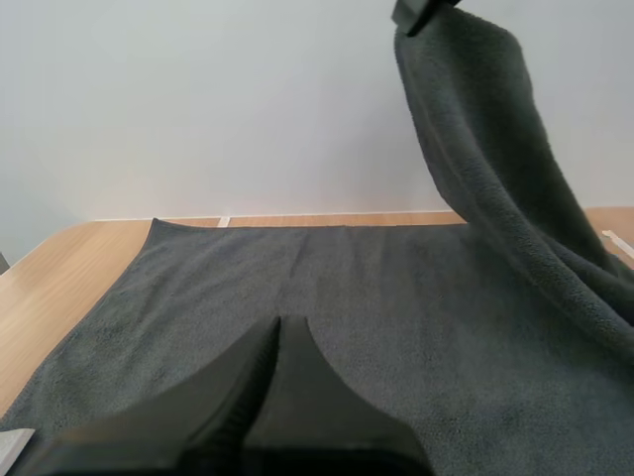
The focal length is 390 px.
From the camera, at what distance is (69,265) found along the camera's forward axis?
422 millimetres

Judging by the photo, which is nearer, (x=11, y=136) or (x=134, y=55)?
(x=134, y=55)

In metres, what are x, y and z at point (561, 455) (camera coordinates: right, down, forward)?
(0.134, 0.125, 0.215)

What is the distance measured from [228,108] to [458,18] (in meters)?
0.277

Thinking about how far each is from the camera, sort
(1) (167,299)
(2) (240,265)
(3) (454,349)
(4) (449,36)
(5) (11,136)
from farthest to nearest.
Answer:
(5) (11,136) → (2) (240,265) → (1) (167,299) → (3) (454,349) → (4) (449,36)

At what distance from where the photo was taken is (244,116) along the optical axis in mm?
437

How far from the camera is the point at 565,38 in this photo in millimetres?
387

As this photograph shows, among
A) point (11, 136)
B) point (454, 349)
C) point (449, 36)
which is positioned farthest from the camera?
point (11, 136)

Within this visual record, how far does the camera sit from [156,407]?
0.062 metres

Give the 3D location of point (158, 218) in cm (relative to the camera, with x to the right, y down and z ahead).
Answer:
(-21.6, -1.9, 51.0)

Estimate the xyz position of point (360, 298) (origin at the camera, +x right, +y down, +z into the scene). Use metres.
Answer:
(0.034, 0.059, 0.346)

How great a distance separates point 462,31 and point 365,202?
0.278 meters

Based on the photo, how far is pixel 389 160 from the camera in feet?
1.510

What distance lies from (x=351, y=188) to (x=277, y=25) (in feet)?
0.650

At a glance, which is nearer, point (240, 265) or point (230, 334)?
point (230, 334)

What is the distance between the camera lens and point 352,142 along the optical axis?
0.449 m

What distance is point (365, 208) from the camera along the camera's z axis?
0.495 meters

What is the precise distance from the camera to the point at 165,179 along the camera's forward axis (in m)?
0.481

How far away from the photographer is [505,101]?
9.26 inches

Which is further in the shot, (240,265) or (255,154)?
(255,154)

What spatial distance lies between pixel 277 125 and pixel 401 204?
18.1 cm

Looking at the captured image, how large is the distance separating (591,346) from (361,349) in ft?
0.556

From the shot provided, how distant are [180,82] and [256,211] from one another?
0.568ft
